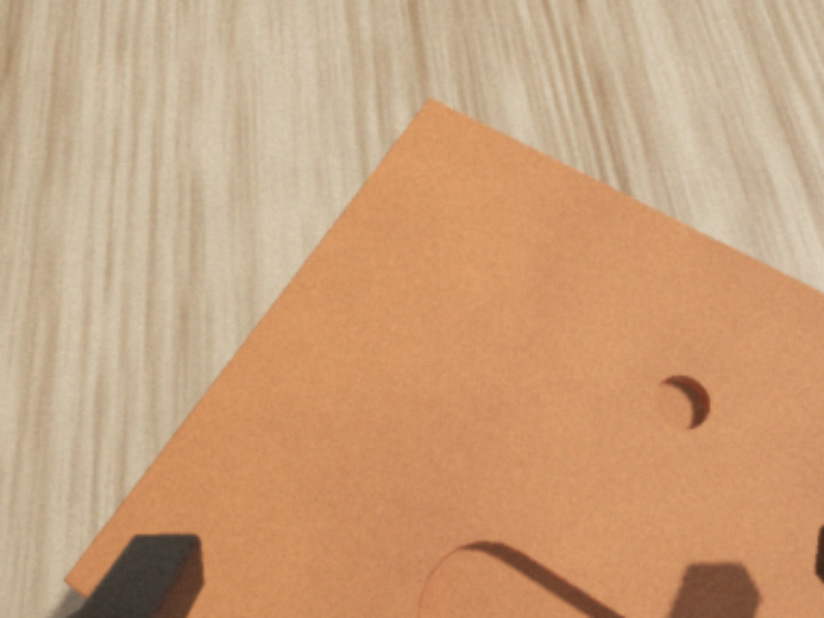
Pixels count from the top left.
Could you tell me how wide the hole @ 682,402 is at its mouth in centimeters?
1.0
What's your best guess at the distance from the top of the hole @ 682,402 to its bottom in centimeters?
0.4
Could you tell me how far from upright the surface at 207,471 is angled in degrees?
90
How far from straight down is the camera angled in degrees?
21
